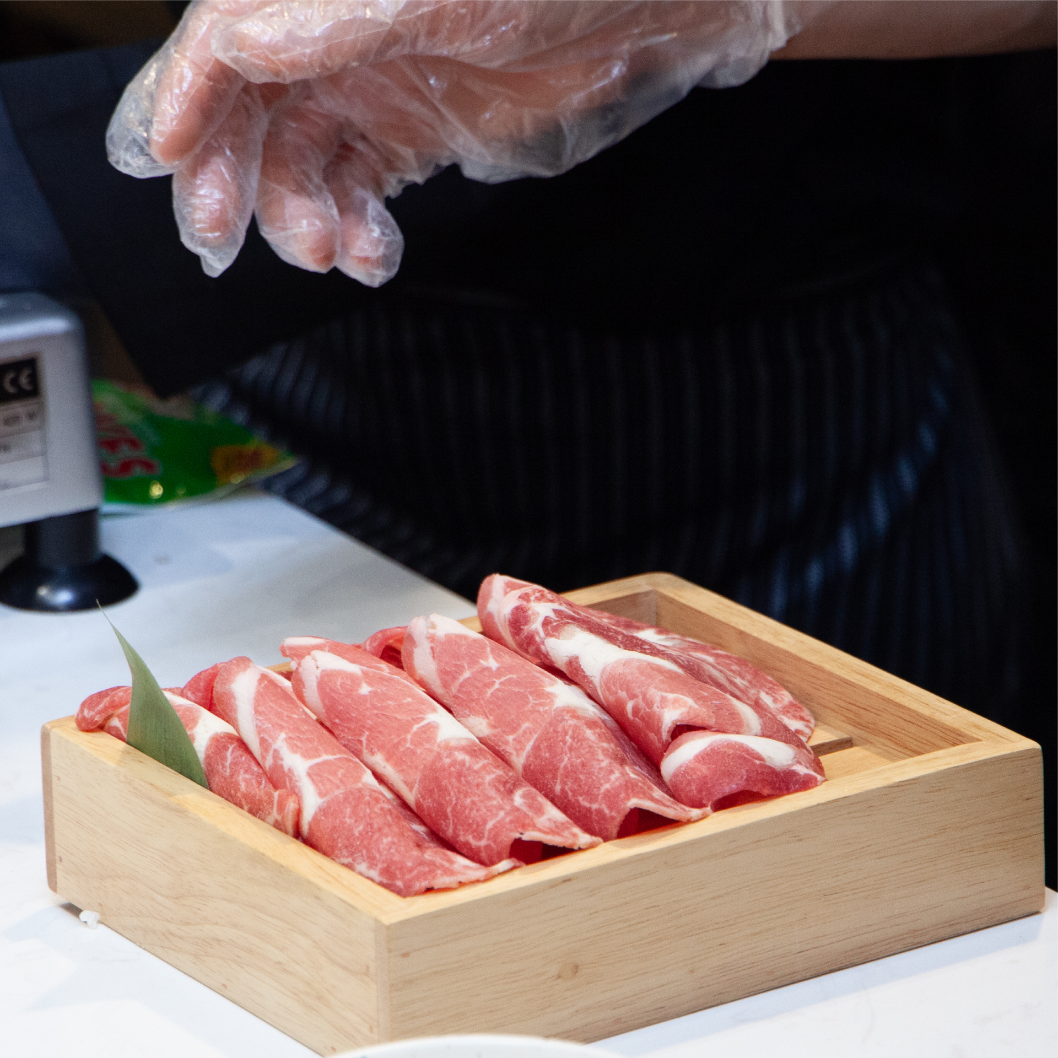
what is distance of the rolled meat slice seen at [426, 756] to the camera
26.6 in
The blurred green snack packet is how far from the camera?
46.1 in
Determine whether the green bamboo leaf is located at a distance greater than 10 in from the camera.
Yes
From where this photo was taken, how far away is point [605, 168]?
45.1 in
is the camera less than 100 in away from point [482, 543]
Yes
